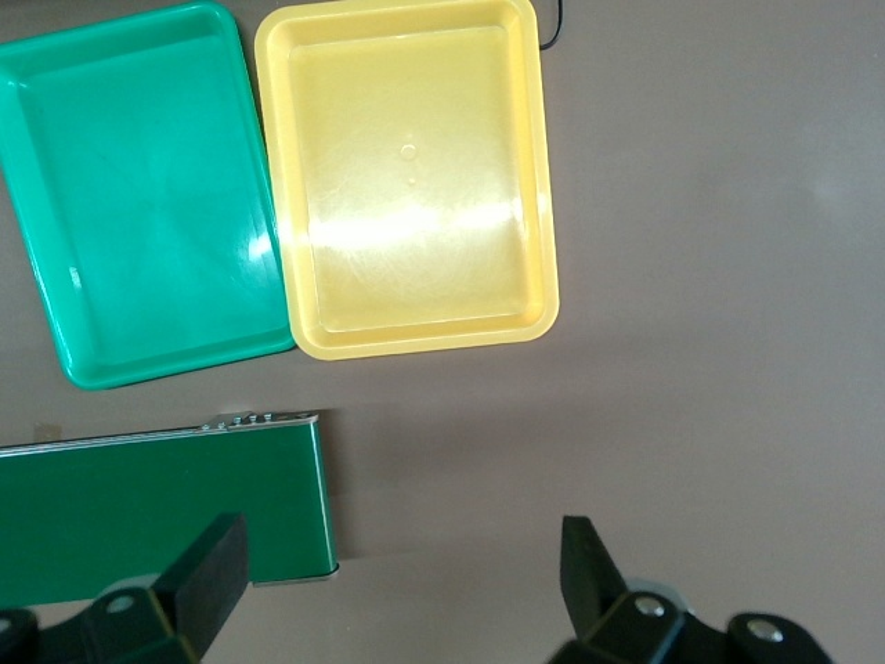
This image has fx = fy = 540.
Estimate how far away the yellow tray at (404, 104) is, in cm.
51.8
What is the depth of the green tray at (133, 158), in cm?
52.7
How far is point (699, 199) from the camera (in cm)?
53.8
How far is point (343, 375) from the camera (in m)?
0.559
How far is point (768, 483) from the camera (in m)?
0.571
